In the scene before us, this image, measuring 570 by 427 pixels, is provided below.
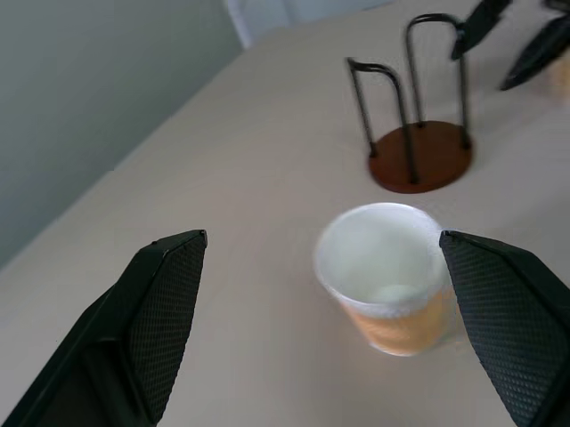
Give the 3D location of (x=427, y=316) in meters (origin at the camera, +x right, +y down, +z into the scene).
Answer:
(0.077, 0.055, 0.190)

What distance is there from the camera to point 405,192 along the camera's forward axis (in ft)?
1.091

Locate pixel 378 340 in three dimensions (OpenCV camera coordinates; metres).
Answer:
(0.056, 0.076, 0.212)

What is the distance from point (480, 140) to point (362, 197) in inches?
4.91

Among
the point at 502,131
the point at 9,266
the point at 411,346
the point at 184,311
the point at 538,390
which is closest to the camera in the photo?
the point at 538,390

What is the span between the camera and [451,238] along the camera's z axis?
0.100 metres

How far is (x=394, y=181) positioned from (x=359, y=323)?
0.585 feet

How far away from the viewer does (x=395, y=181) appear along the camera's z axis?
34.1cm

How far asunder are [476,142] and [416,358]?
0.722 ft

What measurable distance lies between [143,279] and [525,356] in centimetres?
7.6

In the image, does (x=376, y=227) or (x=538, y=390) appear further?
(x=376, y=227)

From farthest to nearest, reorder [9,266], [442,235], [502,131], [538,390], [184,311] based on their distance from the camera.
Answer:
[9,266] → [502,131] → [442,235] → [184,311] → [538,390]

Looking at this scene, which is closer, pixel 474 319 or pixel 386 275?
pixel 474 319

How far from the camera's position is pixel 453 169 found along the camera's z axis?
1.054 feet

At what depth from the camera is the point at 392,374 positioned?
0.744 ft

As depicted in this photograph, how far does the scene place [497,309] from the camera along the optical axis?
0.252ft

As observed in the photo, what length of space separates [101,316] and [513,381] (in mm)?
82

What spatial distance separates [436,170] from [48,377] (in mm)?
334

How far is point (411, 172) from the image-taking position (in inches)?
13.03

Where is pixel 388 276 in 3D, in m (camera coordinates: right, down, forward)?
(0.073, 0.044, 0.249)

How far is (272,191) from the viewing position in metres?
0.416

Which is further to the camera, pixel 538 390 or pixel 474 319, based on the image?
pixel 474 319

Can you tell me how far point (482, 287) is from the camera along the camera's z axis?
83mm
